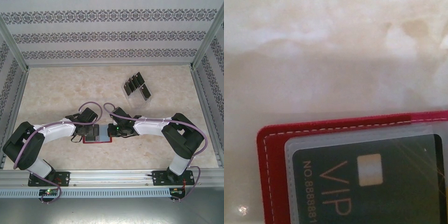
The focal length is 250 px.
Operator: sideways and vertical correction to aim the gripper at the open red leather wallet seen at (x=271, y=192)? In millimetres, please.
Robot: 18mm to the left, then 2mm up
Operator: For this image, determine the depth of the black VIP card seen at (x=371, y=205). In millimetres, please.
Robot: 88mm
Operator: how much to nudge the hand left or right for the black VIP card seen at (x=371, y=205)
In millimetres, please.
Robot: 19mm to the right
